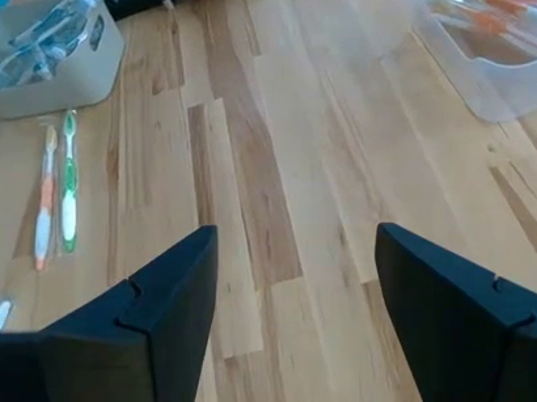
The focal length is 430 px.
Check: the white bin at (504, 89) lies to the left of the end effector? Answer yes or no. No
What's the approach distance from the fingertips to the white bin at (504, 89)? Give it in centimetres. The white bin at (504, 89): 25.2 centimetres.
